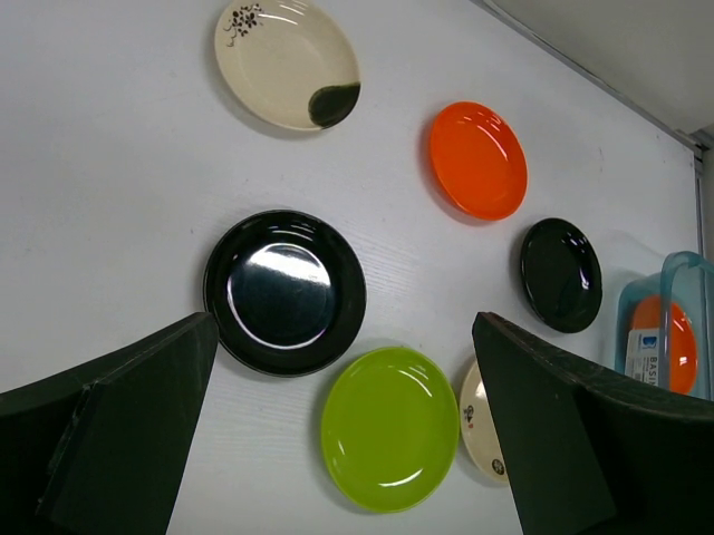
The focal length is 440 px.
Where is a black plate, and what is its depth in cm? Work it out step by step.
Position in the image: (283, 281)
Edges: (252, 216), (318, 368)
Apparent size = √((318 - 252)² + (368 - 216)²) = 166 px
Real size ≈ 14.8 cm
Depth = focal length · real size / apparent size = 440 · 14.8 / 166 = 39.2 cm
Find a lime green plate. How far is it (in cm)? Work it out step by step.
Position in the image: (391, 417)
Edges: (390, 348), (390, 512)
Apparent size = 512 - 348 = 164 px
Real size ≈ 15.0 cm
Depth = focal length · real size / apparent size = 440 · 15.0 / 164 = 40.2 cm
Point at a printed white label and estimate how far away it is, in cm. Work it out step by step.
Position in the image: (643, 340)
Edges: (626, 355), (658, 356)
Apparent size = √((658 - 626)² + (356 - 355)²) = 32 px
Real size ≈ 3.9 cm
Depth = focal length · real size / apparent size = 440 · 3.9 / 32 = 53.6 cm
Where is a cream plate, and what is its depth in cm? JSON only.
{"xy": [286, 58], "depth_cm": 44.0}
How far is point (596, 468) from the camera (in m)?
0.075
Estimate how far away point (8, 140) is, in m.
0.325
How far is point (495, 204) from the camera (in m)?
0.533
